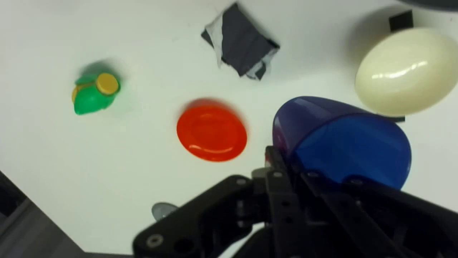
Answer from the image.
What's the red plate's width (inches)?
Probably around 3.8in.

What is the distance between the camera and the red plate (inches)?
Depth: 13.9in.

